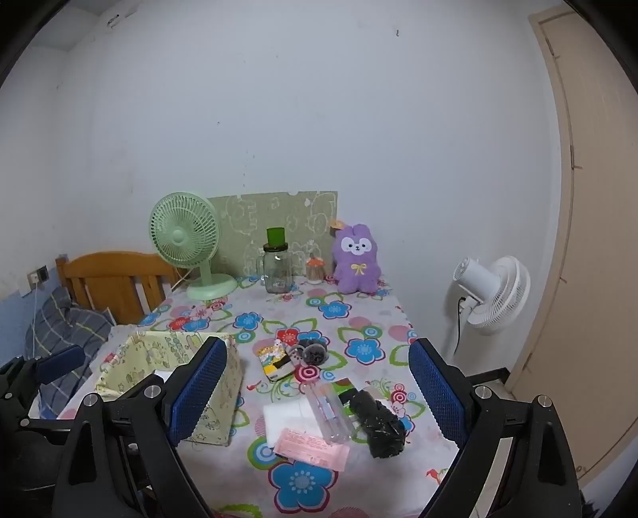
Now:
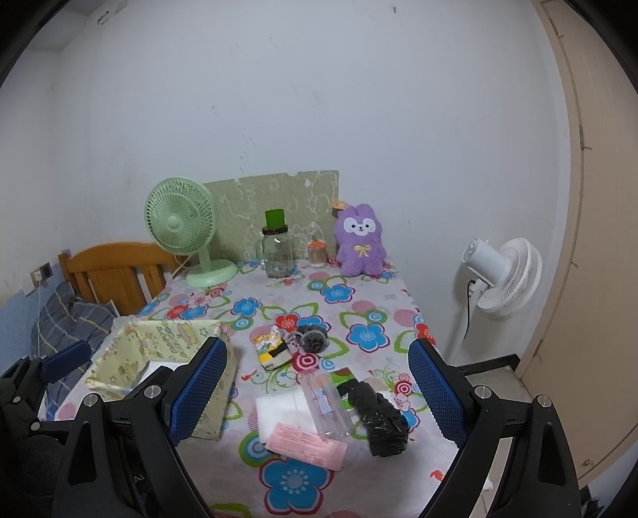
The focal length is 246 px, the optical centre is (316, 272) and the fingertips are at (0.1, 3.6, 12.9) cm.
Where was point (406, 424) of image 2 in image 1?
[403, 428]
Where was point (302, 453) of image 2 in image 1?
[309, 456]
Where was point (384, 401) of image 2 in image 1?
[383, 407]
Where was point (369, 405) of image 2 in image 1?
[369, 411]
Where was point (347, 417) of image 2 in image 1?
[349, 422]
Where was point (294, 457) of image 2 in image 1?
[301, 459]
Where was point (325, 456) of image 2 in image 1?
[330, 458]
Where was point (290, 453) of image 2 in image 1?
[297, 456]
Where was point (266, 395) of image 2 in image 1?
[271, 404]
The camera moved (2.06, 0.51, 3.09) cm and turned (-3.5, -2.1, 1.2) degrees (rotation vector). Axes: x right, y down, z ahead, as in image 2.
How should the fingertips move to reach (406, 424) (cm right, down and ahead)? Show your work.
Same point in image 1: (403, 428)
Lens distortion: too large to triangulate
Estimated depth ≈ 23.0 cm
Right of the camera ≈ 10.3 cm
Down from the camera ≈ 17.5 cm
From the fingertips = (right, down, depth) - fingertips = (10.3, 17.5, 23.0) - (0.1, 3.6, 12.9) = (10.2, 13.9, 10.1) cm
Between the fingers? no
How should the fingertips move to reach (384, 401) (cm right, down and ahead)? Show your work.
Same point in image 1: (383, 407)
Lens distortion: too large to triangulate
Estimated depth ≈ 26.3 cm
Right of the camera ≈ 8.3 cm
Down from the camera ≈ 15.7 cm
From the fingertips = (right, down, depth) - fingertips = (8.3, 15.7, 26.3) - (0.1, 3.6, 12.9) = (8.2, 12.1, 13.4) cm
Between the fingers? no
